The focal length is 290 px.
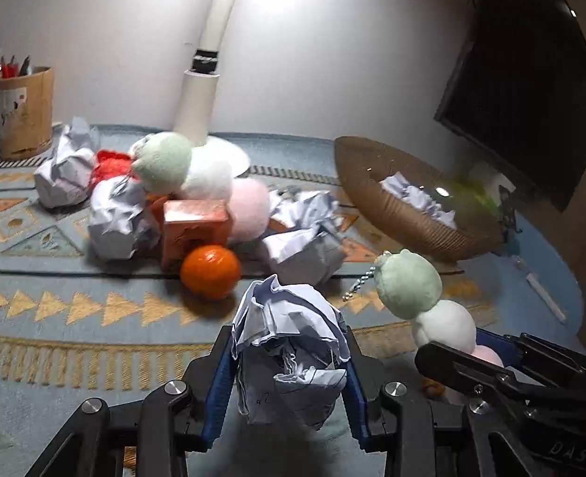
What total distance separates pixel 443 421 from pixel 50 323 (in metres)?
0.207

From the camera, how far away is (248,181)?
0.221 meters

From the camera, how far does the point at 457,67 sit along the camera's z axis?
35.1cm

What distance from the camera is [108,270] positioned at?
179mm

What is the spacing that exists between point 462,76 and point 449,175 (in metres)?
0.313

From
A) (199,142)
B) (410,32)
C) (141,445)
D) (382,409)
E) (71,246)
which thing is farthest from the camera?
(410,32)

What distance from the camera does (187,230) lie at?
6.78 inches

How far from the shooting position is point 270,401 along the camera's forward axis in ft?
0.319

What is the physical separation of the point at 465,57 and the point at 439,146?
254 millimetres

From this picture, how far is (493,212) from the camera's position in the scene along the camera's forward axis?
1.744 feet

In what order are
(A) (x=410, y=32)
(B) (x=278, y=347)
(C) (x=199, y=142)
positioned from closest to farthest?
(B) (x=278, y=347) → (C) (x=199, y=142) → (A) (x=410, y=32)

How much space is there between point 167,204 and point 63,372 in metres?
0.122

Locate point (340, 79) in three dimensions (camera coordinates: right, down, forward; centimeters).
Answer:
(8.0, -26.5, 42.4)

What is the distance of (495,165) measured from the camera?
54.7cm

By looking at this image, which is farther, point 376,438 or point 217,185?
point 217,185

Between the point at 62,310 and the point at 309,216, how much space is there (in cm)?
20.1

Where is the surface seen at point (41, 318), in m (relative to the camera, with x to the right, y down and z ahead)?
(-0.161, 0.048, 0.127)

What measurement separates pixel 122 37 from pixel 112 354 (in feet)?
1.327

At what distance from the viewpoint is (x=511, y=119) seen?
16.75 inches

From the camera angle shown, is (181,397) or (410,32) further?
(410,32)

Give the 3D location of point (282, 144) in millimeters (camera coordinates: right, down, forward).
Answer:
(-17, -157, 464)

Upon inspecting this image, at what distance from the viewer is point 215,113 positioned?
0.404 metres

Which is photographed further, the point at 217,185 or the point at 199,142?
the point at 199,142
